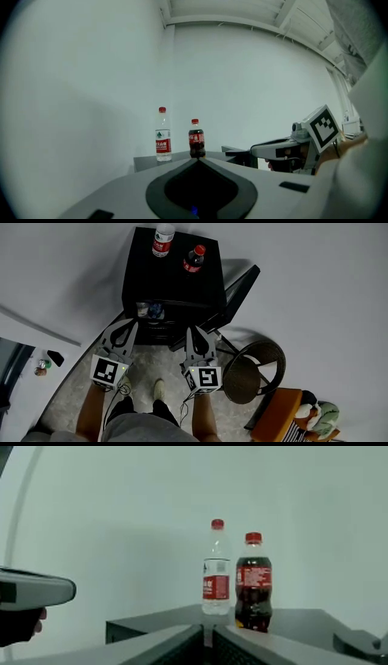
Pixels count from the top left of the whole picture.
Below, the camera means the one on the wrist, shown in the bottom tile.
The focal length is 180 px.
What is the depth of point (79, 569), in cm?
46.8
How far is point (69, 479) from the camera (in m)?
0.493
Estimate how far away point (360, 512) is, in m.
0.476
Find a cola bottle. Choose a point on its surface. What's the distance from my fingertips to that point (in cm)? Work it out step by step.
Where the fingertips would meet: pixel (198, 625), depth ≈ 10.7 cm
Cola bottle: pixel (254, 583), depth ≈ 26.9 cm
Ahead = object depth − fingertip depth = 26.9 − 10.7 = 16.2 cm
Right of the fingertips ≈ 7.7 cm
Down from the fingertips ≈ 1.3 cm
Total distance = √(ahead² + right² + down²) = √(16.2² + 7.7² + 1.3²) = 18.0 cm
